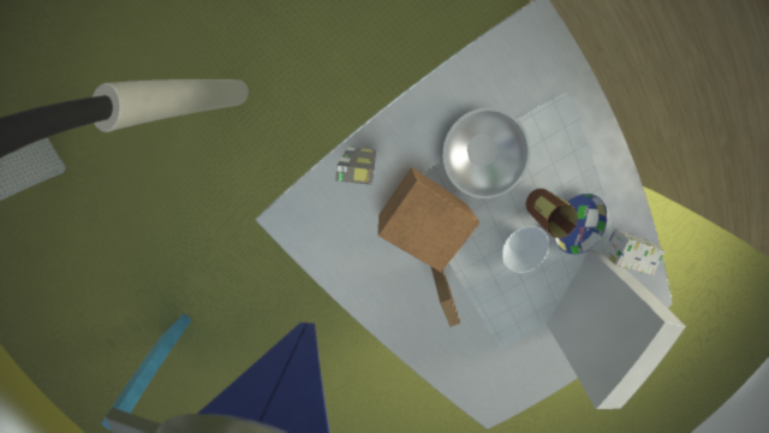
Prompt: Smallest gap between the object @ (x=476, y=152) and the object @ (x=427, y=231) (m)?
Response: 0.016

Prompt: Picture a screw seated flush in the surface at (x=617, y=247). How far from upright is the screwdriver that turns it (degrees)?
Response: 89

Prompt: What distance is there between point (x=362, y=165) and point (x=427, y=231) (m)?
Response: 0.134

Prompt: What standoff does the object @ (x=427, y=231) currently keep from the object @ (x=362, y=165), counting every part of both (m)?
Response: 0.050

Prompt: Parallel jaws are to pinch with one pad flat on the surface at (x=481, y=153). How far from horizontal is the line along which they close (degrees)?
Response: 90

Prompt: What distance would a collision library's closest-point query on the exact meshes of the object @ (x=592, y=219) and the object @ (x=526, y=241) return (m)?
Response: 0.026

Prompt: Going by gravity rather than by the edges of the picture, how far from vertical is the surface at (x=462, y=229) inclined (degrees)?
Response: 90

